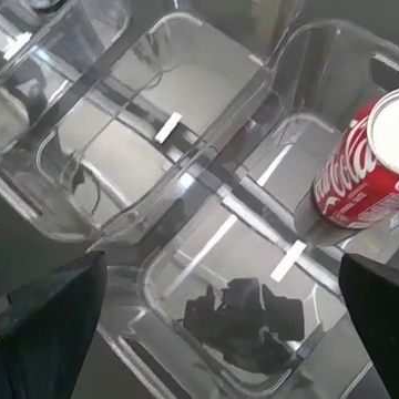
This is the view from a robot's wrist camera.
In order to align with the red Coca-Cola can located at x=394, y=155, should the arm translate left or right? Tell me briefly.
I'd say right.
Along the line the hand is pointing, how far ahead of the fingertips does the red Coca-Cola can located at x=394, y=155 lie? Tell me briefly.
97 millimeters from the fingertips.
